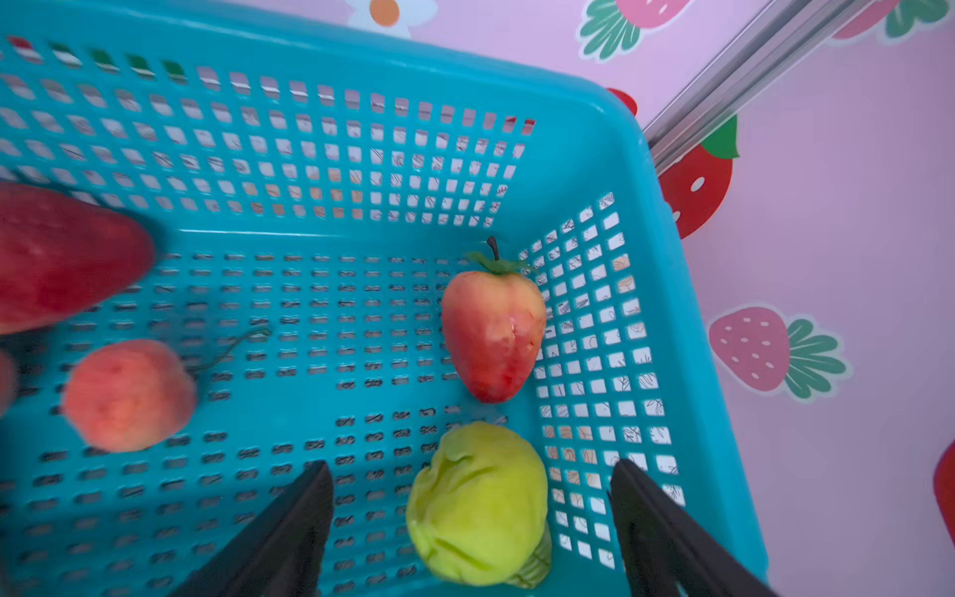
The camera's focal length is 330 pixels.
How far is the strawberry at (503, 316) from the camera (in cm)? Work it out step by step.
Real size ~ 5.9 cm
Opposite edges: (444, 338), (544, 302)
Size in the image = sqrt((544 - 444)**2 + (338 - 302)**2) = 106 px
Distance = focal length * real size / size in the image = 330 * 5.9 / 106 = 18.4 cm
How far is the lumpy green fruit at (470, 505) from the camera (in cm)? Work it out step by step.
Real size ~ 6.5 cm
Opposite edges: (407, 505), (547, 505)
Size in the image = 547 - 407 = 140 px
Distance = focal length * real size / size in the image = 330 * 6.5 / 140 = 15.3 cm
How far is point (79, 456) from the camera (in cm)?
15.0
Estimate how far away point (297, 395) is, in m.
0.181
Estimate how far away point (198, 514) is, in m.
0.155
